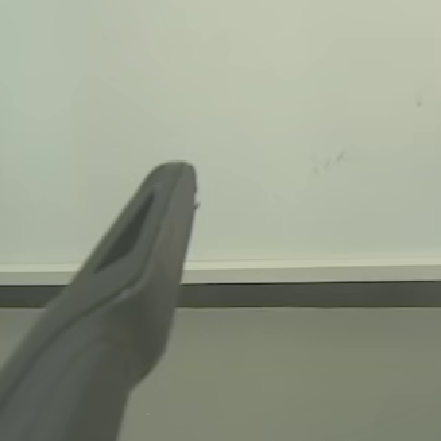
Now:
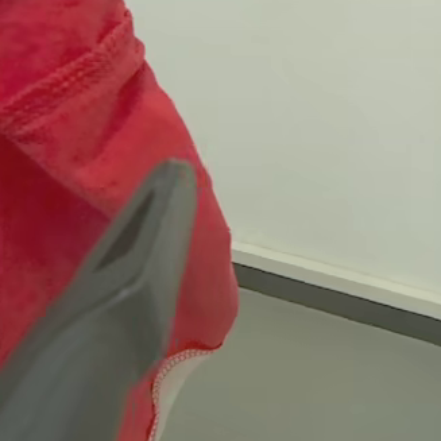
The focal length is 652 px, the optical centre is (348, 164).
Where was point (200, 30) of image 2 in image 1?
[4, 60]
